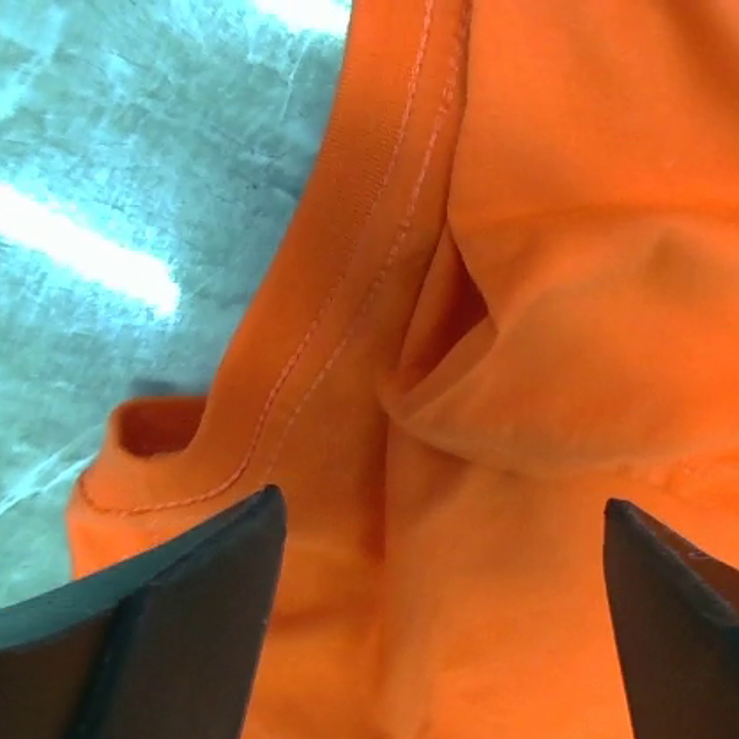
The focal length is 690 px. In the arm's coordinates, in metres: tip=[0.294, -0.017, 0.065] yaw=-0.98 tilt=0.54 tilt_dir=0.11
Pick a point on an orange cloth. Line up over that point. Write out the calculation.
Orange cloth: at (693, 260)
Going straight down, the gripper lands at: (410, 439)
Gap right in the picture ≈ 0.076 m
Gap up in the picture ≈ 0.044 m
Picture right, in the arm's axes = (cos(yaw), sin(yaw)) = (cos(-0.98), sin(-0.98)) = (0.557, -0.830)
Picture up, in the arm's axes = (-sin(yaw), cos(yaw)) = (0.830, 0.557)
Move = gap right * picture right + gap up * picture up = 0.076 * (0.557, -0.830) + 0.044 * (0.830, 0.557) = (0.079, -0.039) m
Goal = tip + move = (0.294, -0.017) + (0.079, -0.039) = (0.373, -0.056) m
Length of the move = sqrt(0.079^2 + (-0.039)^2) = 0.088 m
Lined up already (within 0.02 m)? 0.088 >= 0.02, so no
